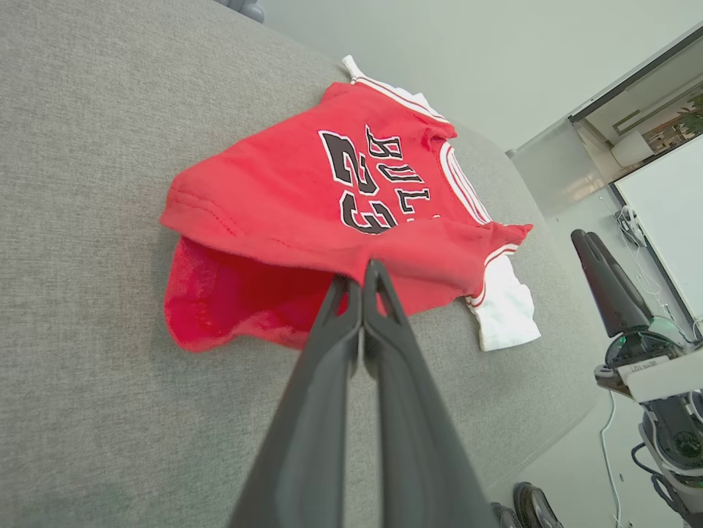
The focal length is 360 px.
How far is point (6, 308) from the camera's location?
0.473 feet

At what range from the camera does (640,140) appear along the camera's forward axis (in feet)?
11.642

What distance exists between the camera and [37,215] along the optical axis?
0.533ft

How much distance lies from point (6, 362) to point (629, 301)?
349 mm

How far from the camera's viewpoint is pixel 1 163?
0.161 metres

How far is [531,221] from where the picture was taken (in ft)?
1.946

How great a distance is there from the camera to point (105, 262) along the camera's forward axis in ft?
0.567

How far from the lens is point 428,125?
1.413ft

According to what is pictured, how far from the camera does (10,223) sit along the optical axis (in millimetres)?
155

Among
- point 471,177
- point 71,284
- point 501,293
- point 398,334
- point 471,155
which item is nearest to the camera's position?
point 398,334

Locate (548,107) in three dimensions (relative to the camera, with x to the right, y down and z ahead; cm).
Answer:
(58.4, -46.5, 104.2)

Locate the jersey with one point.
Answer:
[291,213]

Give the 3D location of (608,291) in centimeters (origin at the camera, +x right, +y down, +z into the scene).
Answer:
(18.2, 1.9, 25.2)

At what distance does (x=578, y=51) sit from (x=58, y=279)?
1.131 m

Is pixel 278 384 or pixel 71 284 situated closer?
pixel 71 284

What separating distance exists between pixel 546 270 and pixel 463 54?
550mm

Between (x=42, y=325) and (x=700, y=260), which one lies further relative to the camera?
(x=700, y=260)

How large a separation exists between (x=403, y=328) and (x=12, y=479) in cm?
16.3
